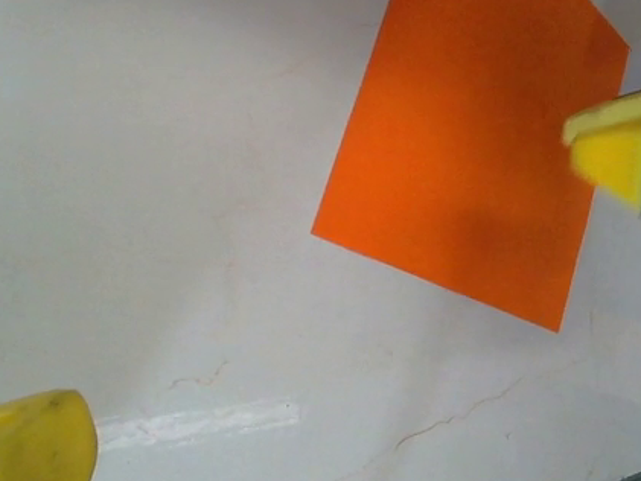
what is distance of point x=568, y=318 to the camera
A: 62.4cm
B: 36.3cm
B: 36.3cm
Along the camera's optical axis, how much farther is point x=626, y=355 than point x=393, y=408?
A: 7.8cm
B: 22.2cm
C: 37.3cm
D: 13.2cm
D: 13.2cm
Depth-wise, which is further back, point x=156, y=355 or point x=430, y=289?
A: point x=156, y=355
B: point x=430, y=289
B: point x=430, y=289
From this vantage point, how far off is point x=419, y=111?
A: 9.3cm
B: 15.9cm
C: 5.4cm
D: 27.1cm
D: 27.1cm
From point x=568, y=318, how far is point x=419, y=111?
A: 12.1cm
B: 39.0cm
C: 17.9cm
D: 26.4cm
C: 17.9cm
